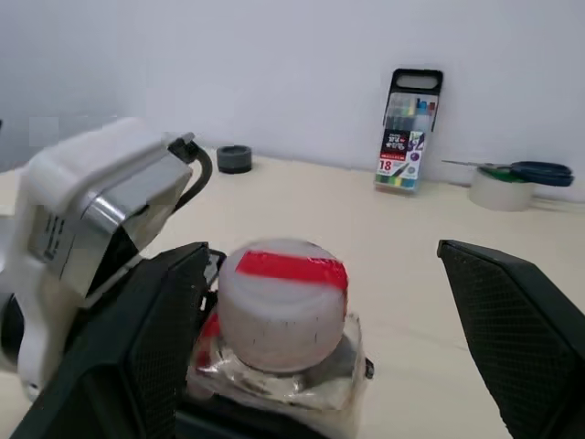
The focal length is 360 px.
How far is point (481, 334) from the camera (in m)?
0.082
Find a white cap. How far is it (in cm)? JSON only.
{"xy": [281, 325], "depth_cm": 9.7}
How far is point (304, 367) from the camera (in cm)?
10.6
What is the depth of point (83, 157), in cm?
9.9
